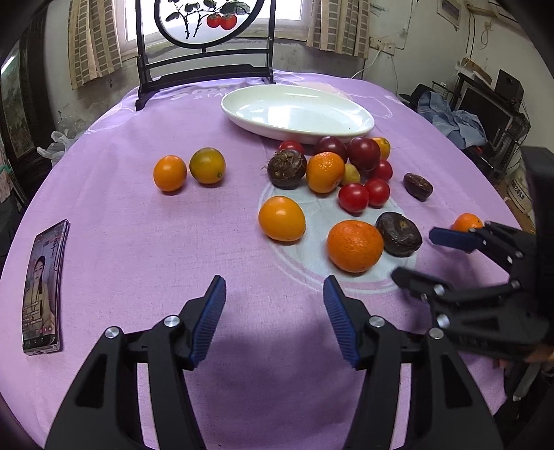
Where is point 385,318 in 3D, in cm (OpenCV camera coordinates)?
(8.5, 6.8, 13.5)

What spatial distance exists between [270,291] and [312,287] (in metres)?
0.03

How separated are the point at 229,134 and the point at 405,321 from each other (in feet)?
1.01

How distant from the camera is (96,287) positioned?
5.25 inches

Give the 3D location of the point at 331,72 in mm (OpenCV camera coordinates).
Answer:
(338, -910, 964)

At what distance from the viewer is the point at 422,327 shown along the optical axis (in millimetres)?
129

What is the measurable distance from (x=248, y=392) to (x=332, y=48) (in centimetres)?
115.8

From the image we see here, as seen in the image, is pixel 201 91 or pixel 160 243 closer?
pixel 160 243

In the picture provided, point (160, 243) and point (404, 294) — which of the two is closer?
point (404, 294)

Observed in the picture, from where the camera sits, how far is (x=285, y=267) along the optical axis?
6.34 inches

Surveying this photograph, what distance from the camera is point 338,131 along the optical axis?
306 mm

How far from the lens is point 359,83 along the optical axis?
1.823 feet

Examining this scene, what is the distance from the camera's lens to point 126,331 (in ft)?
0.38

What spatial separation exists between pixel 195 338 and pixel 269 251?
0.11 m

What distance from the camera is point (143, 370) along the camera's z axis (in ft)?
0.33

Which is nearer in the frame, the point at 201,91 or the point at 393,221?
the point at 393,221

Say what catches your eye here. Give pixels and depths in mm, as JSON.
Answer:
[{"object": "empty glossy white oval dish", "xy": [298, 113], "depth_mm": 343}, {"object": "pebbly orange", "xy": [355, 246], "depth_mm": 142}, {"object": "soft purple cloth", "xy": [139, 242], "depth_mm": 166}]

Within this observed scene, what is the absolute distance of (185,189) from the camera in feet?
0.69
